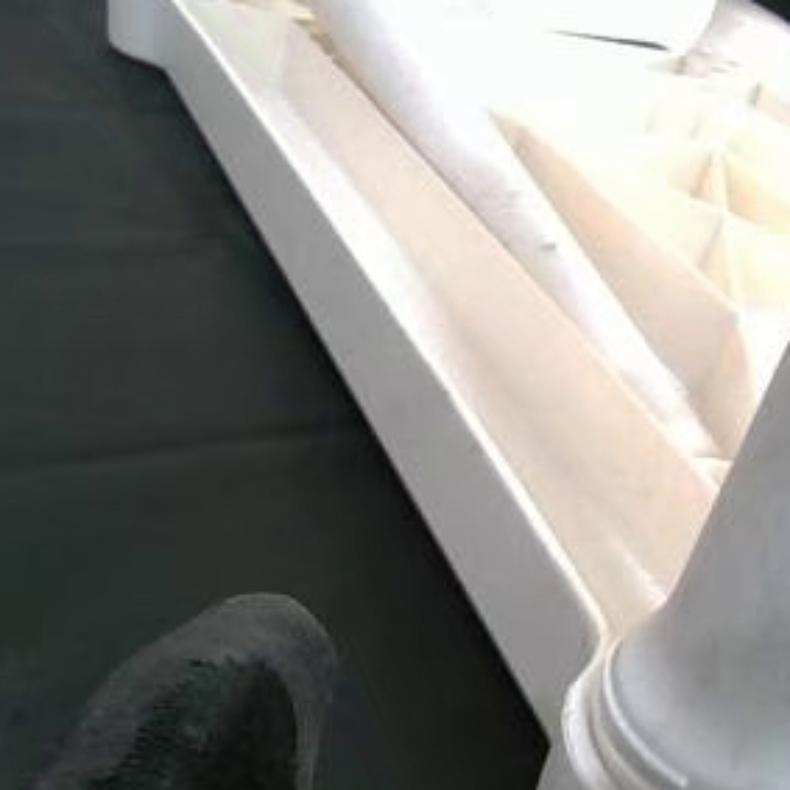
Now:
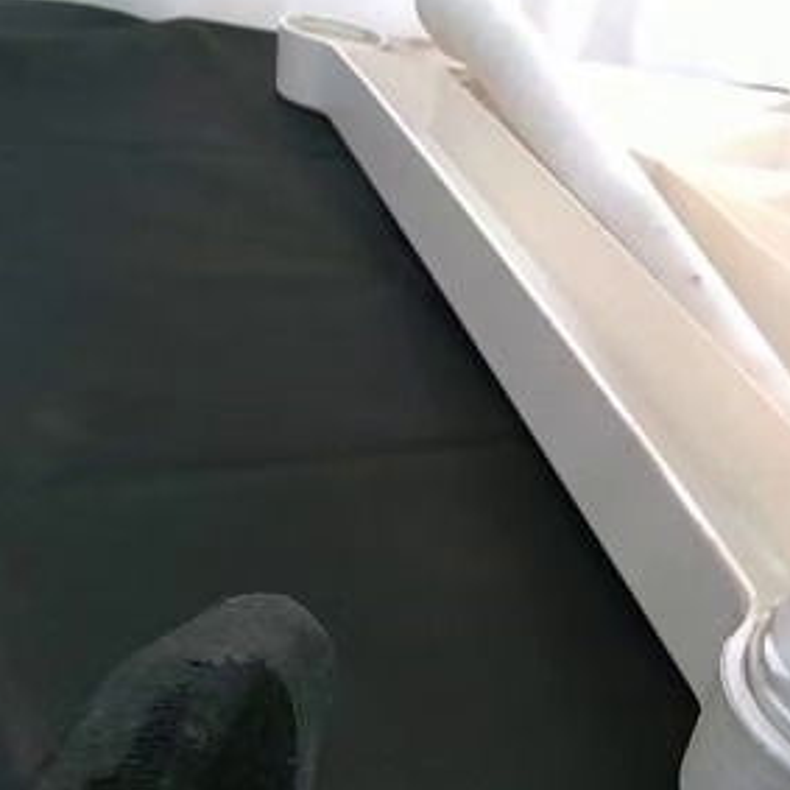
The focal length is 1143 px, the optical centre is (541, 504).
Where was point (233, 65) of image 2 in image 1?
[53, 9]
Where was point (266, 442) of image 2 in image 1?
[64, 446]
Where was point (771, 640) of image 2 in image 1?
[616, 687]
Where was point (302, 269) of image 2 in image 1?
[120, 242]
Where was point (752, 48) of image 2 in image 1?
[626, 2]
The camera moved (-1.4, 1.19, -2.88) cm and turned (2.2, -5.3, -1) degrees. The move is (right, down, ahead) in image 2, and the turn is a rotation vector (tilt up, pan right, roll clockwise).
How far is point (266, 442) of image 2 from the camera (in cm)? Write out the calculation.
Match in image 1: (64, 446)
Lens distortion: small
Corrected for the turn = (64, 446) rotated by (-2.2, 5.3, 1) degrees = (185, 484)
Shift in x = 185 - 266 = -81 px
Pixels from centre = 185 - 541 = -356 px
Depth = (focal length * move right - pixels from centre * move ahead) / shift = (1143 * (-1.4) - (-356) * (-2.88)) / (-81) = (-1600.2 - 1025.28) / (-81) = -2625.48 / (-81) = 32.4 cm
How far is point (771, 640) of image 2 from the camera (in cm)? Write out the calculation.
Match in image 1: (616, 687)
Lens distortion: small
Corrected for the turn = (616, 687) rotated by (-2.2, 5.3, 1) degrees = (720, 737)
Shift in y = 737 - 640 = 97 px
Pixels from centre = 737 - 504 = 233 px
Depth = (focal length * move down - pixels from centre * move ahead) / shift = (1143 * 1.19 - 233 * (-2.88)) / 97 = (1360.17 - (-671.04)) / 97 = 2031.21 / 97 = 20.9 cm
